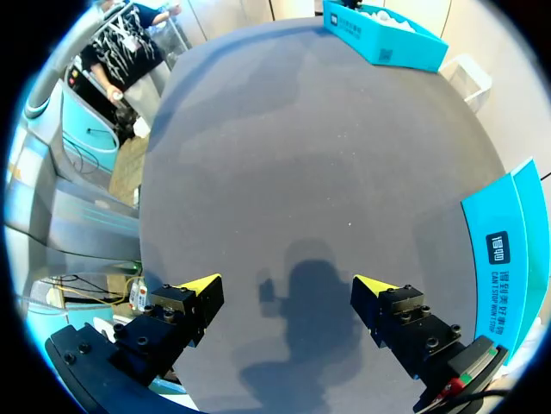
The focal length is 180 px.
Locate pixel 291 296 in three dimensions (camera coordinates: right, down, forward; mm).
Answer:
(5, 118, 236)

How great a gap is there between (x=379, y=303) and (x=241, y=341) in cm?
24.9

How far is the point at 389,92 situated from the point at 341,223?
0.335 metres

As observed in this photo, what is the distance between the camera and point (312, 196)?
266 millimetres

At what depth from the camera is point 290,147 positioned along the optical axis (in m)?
0.290

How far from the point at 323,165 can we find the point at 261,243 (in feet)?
0.503

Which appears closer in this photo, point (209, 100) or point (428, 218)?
point (428, 218)

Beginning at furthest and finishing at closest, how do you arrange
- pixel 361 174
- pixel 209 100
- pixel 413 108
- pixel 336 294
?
pixel 209 100 → pixel 413 108 → pixel 361 174 → pixel 336 294

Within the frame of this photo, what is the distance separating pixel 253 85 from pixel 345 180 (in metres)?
0.311

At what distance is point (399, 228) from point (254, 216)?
222 mm

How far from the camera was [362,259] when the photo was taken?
236mm

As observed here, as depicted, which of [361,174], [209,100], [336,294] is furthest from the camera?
[209,100]

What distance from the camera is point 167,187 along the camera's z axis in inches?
12.08

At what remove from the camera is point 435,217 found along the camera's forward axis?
232mm

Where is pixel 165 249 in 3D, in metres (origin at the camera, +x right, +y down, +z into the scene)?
(-0.226, 0.069, 0.275)

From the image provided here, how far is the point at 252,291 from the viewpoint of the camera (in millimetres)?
243

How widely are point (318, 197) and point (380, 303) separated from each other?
0.204 meters

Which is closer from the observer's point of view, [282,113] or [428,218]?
[428,218]

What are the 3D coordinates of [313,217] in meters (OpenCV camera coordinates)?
(0.037, 0.008, 0.258)

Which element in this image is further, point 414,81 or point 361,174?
point 414,81

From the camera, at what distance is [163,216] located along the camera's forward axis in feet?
0.958

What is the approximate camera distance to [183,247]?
0.272 meters

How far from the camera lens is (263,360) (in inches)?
8.42
